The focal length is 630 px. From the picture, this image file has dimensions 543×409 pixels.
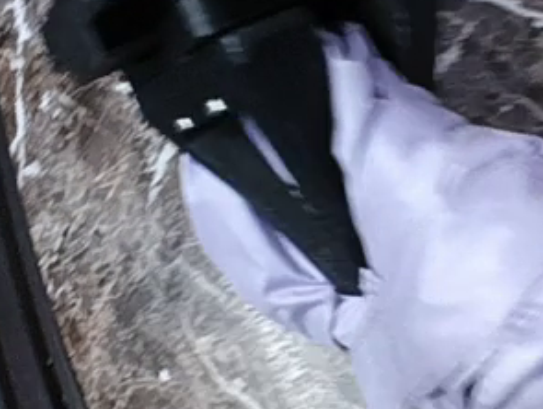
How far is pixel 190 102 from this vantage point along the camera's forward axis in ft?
0.497

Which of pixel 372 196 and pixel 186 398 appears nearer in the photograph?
pixel 372 196

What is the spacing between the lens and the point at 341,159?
134 mm

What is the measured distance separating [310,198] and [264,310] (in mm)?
52

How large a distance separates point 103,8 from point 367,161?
0.061 m

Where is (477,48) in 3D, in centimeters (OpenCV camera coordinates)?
(7.3, -5.5, 21.1)

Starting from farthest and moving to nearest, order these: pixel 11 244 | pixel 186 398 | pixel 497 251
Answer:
pixel 11 244, pixel 186 398, pixel 497 251

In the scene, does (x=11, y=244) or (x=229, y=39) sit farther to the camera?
(x=11, y=244)

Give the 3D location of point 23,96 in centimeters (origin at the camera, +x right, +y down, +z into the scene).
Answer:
(-14.7, -5.8, 34.8)

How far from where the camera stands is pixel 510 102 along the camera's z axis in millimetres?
198

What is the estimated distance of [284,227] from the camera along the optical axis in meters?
0.163

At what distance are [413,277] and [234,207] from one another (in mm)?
66

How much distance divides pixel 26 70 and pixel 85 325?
0.175 metres

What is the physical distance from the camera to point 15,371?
27.4 centimetres

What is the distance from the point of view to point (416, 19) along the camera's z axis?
0.477 feet

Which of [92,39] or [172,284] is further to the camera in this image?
[172,284]

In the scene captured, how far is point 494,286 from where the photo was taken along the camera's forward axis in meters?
0.109

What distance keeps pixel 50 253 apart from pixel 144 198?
0.060m

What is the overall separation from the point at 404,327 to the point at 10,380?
0.220m

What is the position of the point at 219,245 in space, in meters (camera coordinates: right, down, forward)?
(-0.015, 0.012, 0.183)

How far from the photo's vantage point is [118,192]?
0.277m

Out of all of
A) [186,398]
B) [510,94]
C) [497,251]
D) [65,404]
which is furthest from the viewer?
[65,404]

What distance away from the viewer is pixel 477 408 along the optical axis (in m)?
0.106
